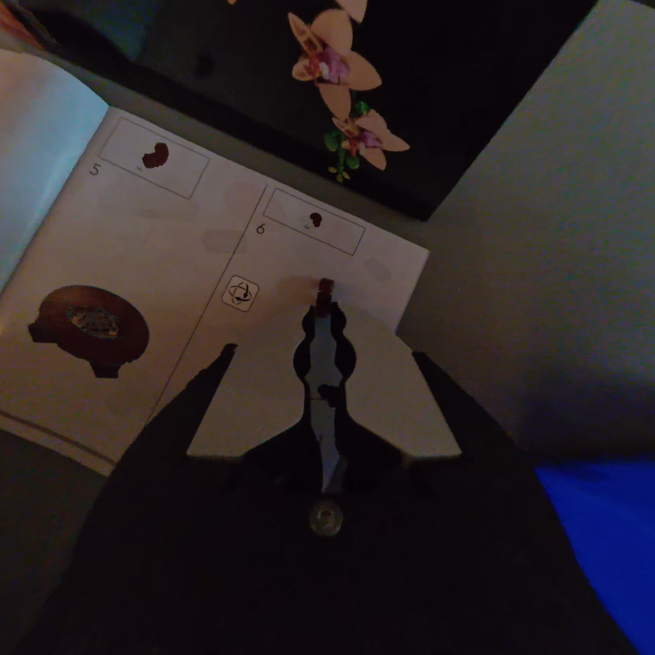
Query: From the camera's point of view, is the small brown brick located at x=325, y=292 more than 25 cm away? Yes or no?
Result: No.
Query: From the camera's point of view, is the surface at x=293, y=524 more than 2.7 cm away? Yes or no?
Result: Yes.
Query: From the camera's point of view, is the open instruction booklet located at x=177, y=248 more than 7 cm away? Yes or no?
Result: Yes.
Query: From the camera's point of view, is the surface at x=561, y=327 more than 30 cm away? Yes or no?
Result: No.
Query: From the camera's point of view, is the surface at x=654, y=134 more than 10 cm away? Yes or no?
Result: Yes.
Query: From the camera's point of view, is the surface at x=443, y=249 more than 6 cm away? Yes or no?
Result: Yes.
